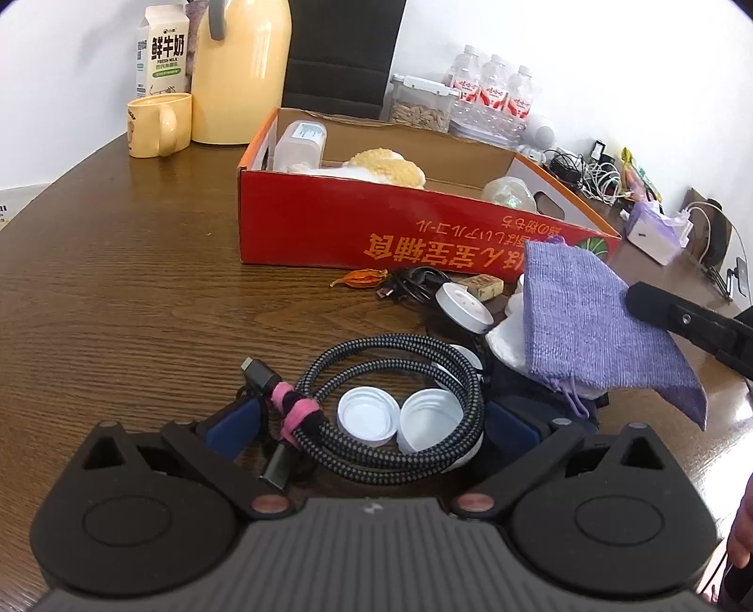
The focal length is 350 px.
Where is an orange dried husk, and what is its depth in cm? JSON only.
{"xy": [360, 279], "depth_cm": 23.6}
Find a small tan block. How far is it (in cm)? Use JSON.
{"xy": [483, 283], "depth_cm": 25.4}
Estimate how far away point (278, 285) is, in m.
0.229
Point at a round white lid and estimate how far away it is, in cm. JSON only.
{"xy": [464, 306], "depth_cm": 20.9}
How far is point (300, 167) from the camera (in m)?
0.269
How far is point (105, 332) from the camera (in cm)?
16.7
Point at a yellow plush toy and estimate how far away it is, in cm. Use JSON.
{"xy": [388, 167], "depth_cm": 27.4}
